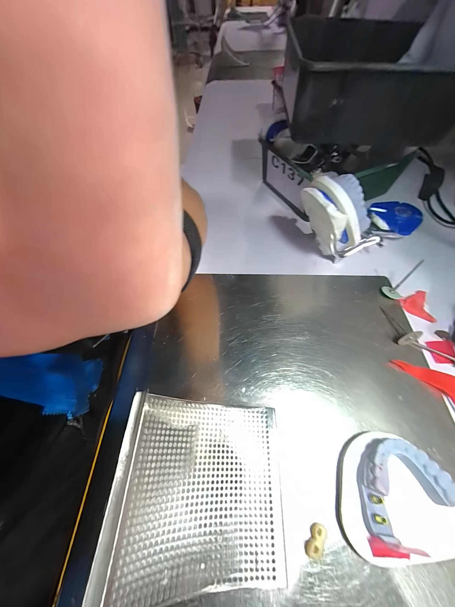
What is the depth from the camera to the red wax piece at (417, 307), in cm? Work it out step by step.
Edges: (420, 290), (431, 323)
Actual span across the view ≈ 3.8 cm
Apparent span = √((431 − 420)² + (323 − 290)²) = 35 px
Focal length ≈ 220 px
Depth = focal length × actual span / apparent span = 220 × 3.8 / 35 = 23.9 cm
